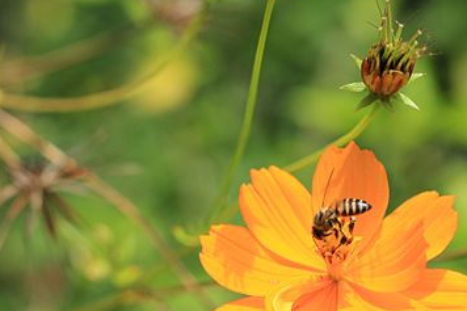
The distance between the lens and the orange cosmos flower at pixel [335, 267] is 0.310 m.
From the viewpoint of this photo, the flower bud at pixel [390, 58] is 0.281 m away.
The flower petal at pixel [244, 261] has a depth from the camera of 0.295 m.
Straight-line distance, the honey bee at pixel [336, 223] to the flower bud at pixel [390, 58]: 0.039 m.
